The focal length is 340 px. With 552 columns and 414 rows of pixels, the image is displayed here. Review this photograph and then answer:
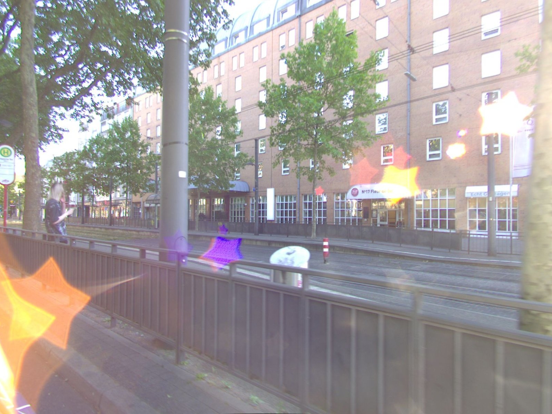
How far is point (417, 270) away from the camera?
10.1 meters

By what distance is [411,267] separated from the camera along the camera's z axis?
415 inches

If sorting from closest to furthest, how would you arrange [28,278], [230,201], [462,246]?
[28,278] → [462,246] → [230,201]

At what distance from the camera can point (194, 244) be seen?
18.5m

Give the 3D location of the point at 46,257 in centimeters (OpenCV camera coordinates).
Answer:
(-389, 83, 575)

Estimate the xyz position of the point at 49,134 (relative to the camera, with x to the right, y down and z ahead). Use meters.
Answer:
(-25.11, -7.82, 37.57)

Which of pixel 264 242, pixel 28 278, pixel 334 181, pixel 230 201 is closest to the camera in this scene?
pixel 28 278

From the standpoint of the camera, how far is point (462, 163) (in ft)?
85.5

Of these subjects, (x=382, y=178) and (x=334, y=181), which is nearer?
(x=382, y=178)

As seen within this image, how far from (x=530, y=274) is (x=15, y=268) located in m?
12.9

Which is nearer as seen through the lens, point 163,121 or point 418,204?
point 163,121

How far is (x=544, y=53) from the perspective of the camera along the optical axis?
1902 mm

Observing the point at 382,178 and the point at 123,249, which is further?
the point at 382,178

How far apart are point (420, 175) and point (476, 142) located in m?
4.47

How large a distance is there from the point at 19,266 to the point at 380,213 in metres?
27.8

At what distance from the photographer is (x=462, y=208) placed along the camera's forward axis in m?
26.0

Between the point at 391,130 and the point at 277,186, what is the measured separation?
13.6m

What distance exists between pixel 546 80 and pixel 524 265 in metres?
10.8

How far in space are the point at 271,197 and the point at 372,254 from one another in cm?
2568

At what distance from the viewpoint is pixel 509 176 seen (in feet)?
78.9

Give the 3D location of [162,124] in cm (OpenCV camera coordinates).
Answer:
(-114, -80, 343)

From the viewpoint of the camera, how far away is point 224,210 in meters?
44.4

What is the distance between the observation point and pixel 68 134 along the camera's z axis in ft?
123
